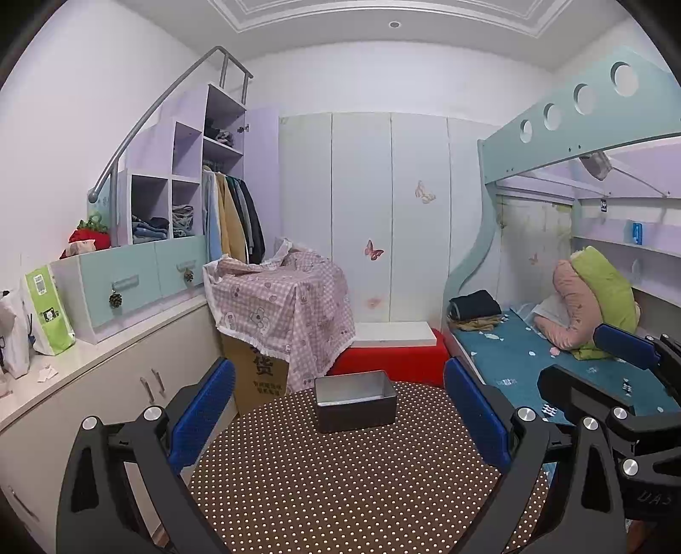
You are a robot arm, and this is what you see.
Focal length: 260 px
<question>Which of the two, the pink checked cloth at (281, 307) or the red bench at (392, 362), is further from the camera? Use a full sentence.</question>
<answer>Of the pink checked cloth at (281, 307) and the red bench at (392, 362), the camera is farther from the red bench.</answer>
<question>Which has the larger distance to the camera, the grey metal box at (356, 401) or the brown polka-dot cloth at (341, 482)? Use a full sentence.</question>
<answer>Of the two, the grey metal box at (356, 401) and the brown polka-dot cloth at (341, 482), the farther is the grey metal box.</answer>
<question>Say the depth of the surface at (233, 260). Use a full sentence.</question>
<answer>The surface at (233, 260) lies at roughly 1.230 m from the camera.</answer>
